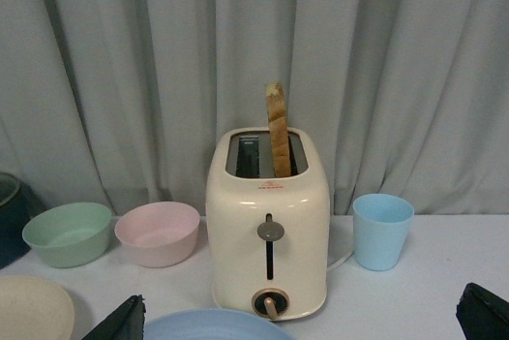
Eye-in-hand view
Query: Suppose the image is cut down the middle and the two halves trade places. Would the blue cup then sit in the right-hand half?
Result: No.
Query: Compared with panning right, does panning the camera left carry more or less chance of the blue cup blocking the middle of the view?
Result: Less.
